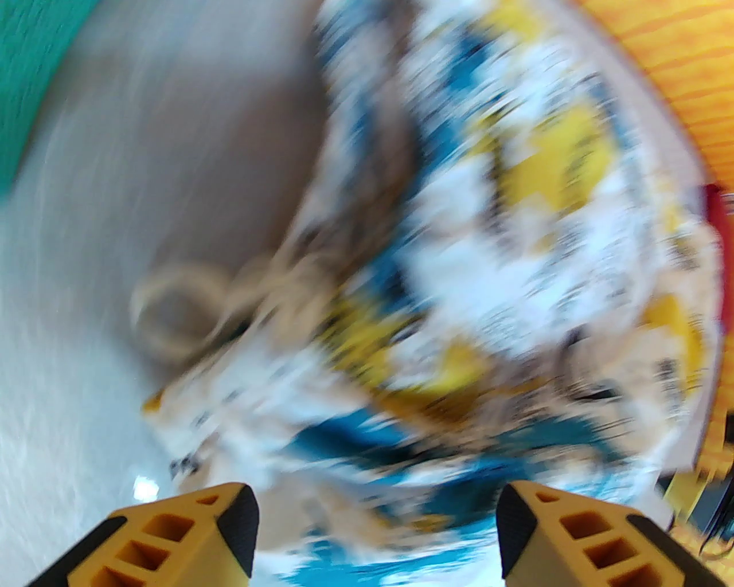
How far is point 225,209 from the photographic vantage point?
5.88 inches

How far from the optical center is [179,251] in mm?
143

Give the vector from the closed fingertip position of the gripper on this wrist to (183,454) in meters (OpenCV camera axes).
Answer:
(-0.075, 0.019, 0.053)

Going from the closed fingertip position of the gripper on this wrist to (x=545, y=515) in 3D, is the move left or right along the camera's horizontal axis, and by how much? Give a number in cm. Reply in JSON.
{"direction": "right", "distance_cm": 4.4}

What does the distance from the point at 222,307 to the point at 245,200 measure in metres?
0.046

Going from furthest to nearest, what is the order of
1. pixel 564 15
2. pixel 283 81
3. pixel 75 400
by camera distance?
pixel 564 15
pixel 283 81
pixel 75 400

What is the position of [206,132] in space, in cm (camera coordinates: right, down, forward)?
(-6.9, -7.5, 14.2)

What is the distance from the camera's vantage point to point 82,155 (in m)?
0.118

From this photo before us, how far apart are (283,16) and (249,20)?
0.019 metres

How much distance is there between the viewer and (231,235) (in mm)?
151

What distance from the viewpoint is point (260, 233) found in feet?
0.513

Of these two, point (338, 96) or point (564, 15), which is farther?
point (564, 15)

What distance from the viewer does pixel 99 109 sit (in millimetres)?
118

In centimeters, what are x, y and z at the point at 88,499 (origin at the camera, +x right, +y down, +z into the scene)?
(-13.3, 9.2, 12.4)

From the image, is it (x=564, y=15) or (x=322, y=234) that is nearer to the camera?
(x=322, y=234)

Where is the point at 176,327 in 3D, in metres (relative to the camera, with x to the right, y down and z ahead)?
(-0.078, 0.009, 0.144)

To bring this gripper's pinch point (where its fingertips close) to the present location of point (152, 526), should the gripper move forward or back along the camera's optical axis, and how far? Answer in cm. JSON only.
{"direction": "back", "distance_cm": 3.1}

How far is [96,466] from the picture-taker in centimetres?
12.7

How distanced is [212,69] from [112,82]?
5.0 cm

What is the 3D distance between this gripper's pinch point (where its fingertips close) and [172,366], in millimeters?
94

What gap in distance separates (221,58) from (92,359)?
146 millimetres

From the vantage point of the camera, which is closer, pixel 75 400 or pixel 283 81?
pixel 75 400

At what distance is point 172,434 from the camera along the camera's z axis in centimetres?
14.1

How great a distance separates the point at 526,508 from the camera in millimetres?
70

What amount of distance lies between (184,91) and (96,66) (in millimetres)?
54

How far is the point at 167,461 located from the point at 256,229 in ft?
0.362

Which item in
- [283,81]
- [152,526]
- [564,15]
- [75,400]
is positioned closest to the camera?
[152,526]
